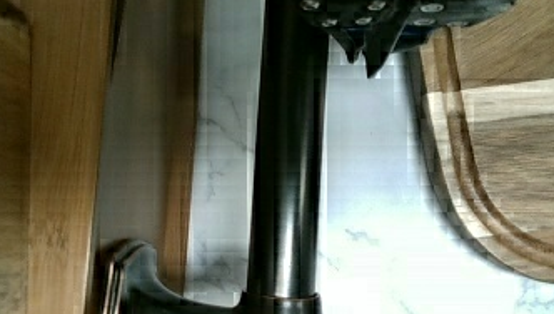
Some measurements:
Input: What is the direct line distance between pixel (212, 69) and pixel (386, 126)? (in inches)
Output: 3.2 in
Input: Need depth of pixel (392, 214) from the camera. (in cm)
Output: 22.5 cm
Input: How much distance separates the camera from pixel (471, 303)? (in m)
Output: 0.222 m
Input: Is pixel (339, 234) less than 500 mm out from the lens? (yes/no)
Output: Yes
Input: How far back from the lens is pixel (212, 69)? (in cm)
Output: 22.6 cm
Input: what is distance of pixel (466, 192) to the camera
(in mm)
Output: 215 mm
